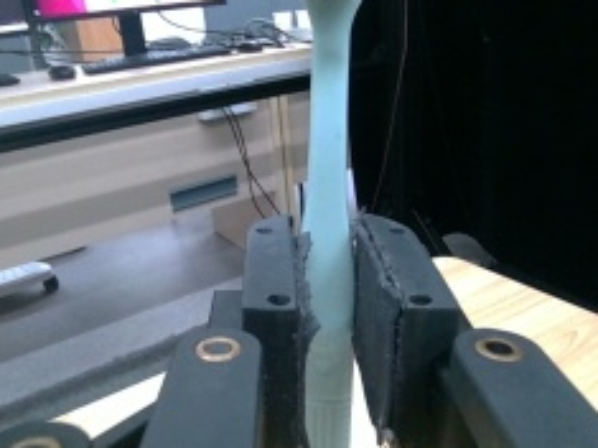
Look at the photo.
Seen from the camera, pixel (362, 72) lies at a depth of one hundred forty-three centimetres.
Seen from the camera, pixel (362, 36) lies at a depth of one hundred forty centimetres.
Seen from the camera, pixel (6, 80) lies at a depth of one hundred thirty-nine centimetres.
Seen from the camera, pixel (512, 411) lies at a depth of six centimetres.
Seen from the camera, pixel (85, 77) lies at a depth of one hundred thirty-nine centimetres.
